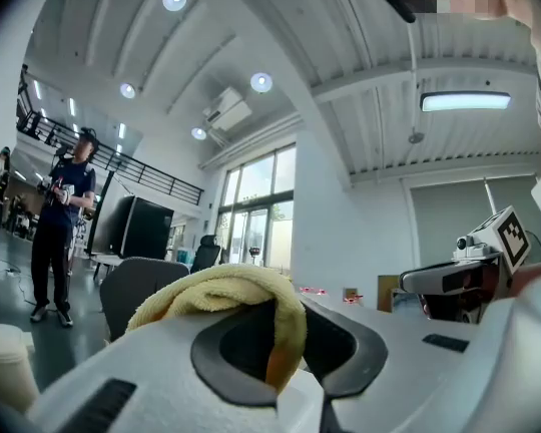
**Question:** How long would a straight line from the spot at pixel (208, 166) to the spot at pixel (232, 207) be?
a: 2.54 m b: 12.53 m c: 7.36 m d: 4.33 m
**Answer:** a: 2.54 m

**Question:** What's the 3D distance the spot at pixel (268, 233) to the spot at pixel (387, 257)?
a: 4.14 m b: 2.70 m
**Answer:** b: 2.70 m

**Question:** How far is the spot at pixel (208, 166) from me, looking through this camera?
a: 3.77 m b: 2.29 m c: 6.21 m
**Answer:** c: 6.21 m

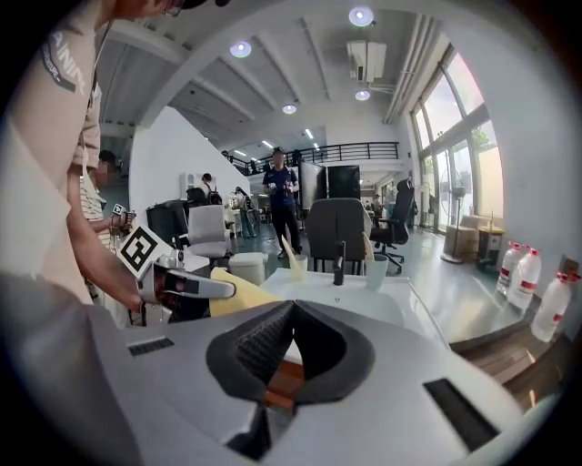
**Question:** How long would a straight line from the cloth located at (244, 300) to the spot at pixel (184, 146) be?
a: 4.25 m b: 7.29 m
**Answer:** a: 4.25 m

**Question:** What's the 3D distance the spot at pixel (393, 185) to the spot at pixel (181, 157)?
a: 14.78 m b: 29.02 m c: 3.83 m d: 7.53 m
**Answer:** d: 7.53 m

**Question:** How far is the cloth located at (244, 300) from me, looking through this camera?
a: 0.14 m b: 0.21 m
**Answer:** b: 0.21 m

